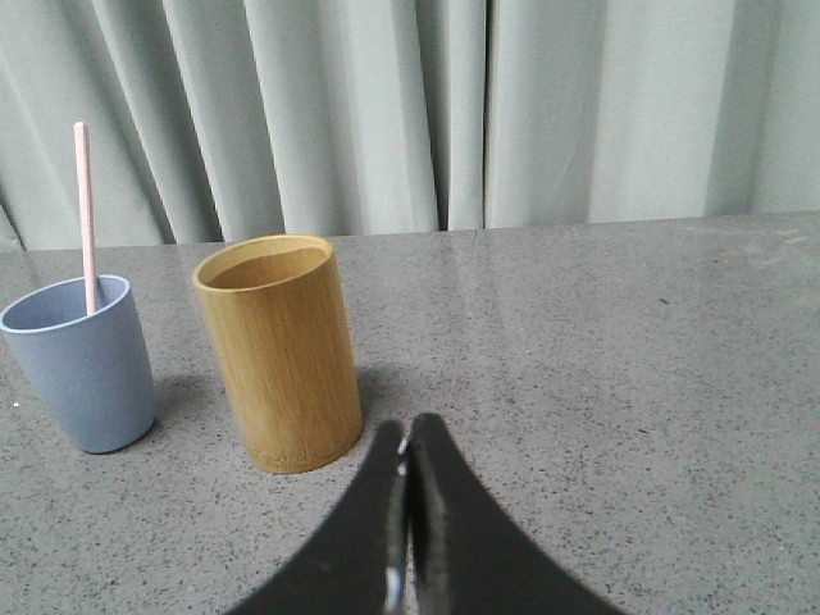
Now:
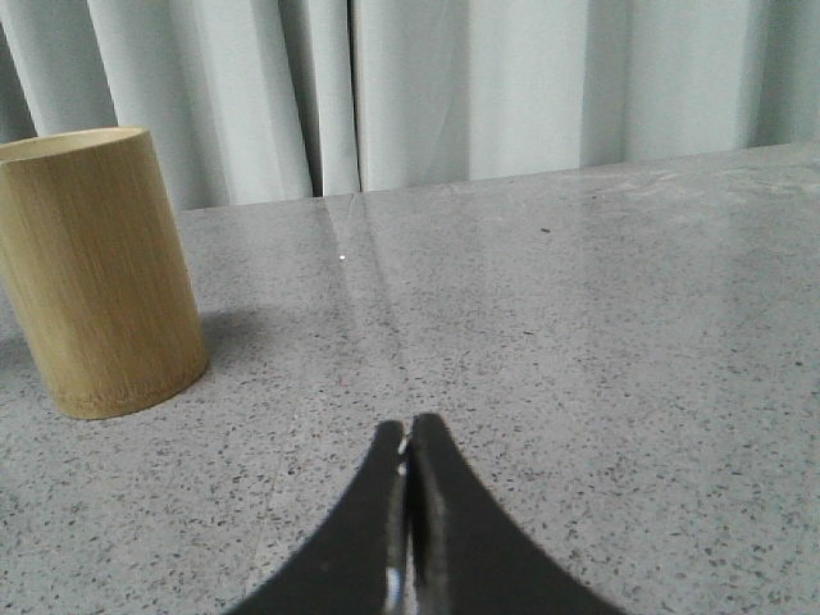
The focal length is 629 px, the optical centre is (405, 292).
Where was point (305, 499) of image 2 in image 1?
hidden
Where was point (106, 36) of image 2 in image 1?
[268, 82]
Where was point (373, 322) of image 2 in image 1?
[500, 397]
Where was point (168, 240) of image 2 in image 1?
[343, 337]
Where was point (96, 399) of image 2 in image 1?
[283, 459]
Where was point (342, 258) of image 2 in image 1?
[470, 314]
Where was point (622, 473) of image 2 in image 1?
[718, 601]
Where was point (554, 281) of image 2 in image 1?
[669, 369]
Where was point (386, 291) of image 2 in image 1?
[511, 361]
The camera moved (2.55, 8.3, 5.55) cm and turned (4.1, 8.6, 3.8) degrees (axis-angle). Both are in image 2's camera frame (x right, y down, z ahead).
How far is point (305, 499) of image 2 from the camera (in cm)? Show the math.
Same point in image 1: hidden, so can't triangulate
Depth by eye ≈ 24.2 cm
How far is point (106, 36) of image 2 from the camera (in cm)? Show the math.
Same point in image 1: (268, 82)
Lens distortion: small
Corrected for the turn = (268, 82) rotated by (-4.1, -8.6, -3.8) degrees = (156, 135)
Shift in y = 135 - 36 = 99 px
Pixels from centre = 135 - 292 = -157 px
Depth = (focal length * move down - pixels from centre * move ahead) / shift = (629 * 8.3 - (-157) * 5.55) / 99 = (5220.7 - (-871.35)) / 99 = 6092.05 / 99 = 61.5 cm
